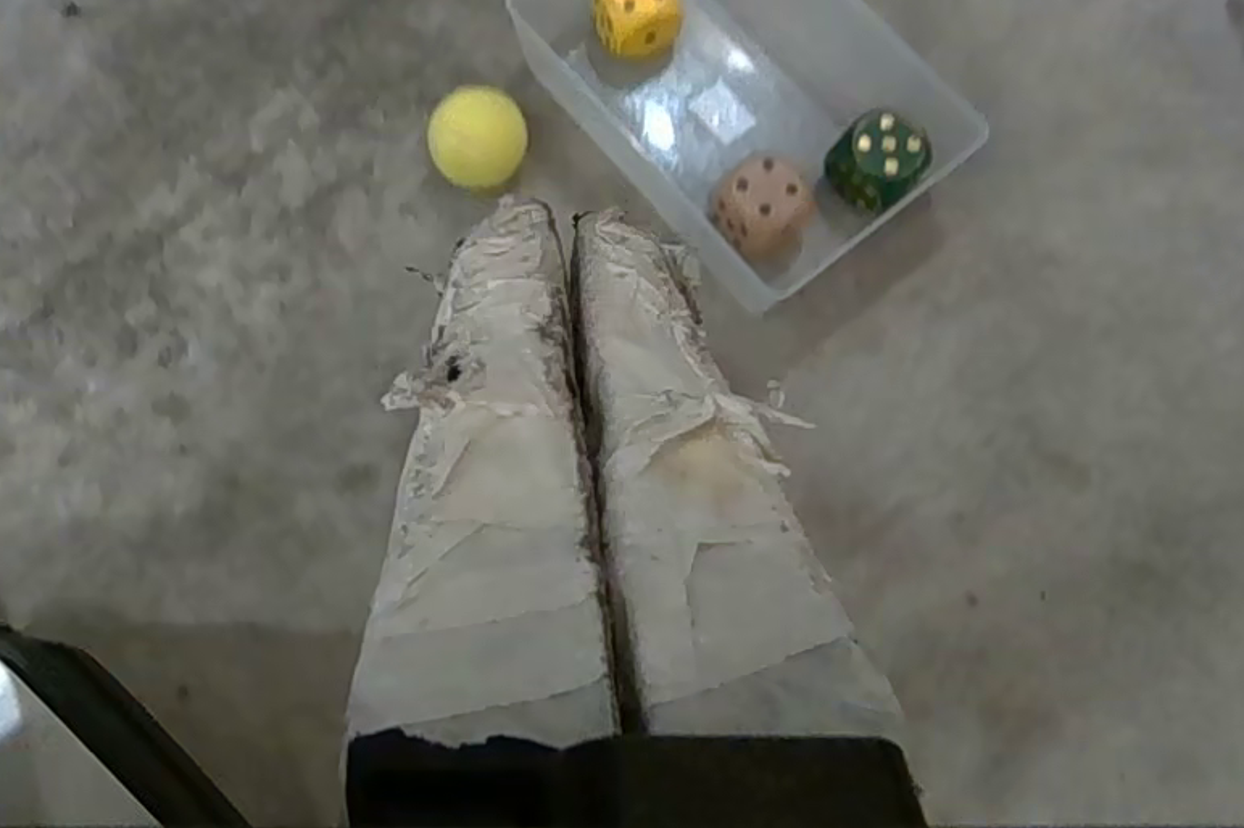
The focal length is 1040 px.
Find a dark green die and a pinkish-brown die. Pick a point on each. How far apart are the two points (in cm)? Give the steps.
Dark green die: pixel (875, 166), depth: about 64.8 cm
Pinkish-brown die: pixel (761, 210), depth: about 64.5 cm
Offset in the image plane: about 7.8 cm
Depth offset = 64.8 - 64.5 = 0.3 cm
Straight-line distance = sqrt(offset in the image plane^2 + depth offset^2) = sqrt(7.8^2 + 0.3^2) = 7.8 cm
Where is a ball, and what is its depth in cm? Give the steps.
Pixel: (474, 126)
Edge pixels: (469, 189), (484, 87)
Size in the image = sqrt((484 - 469)^2 + (189 - 87)^2) = 103 px
Real size: about 6.7 cm
Distance = focal length * real size / size in the image = 1040 * 6.7 / 103 = 67.7 cm
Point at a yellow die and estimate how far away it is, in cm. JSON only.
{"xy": [638, 16], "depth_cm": 69.1}
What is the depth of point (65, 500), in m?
0.68
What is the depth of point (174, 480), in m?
0.68
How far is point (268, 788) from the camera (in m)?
0.62
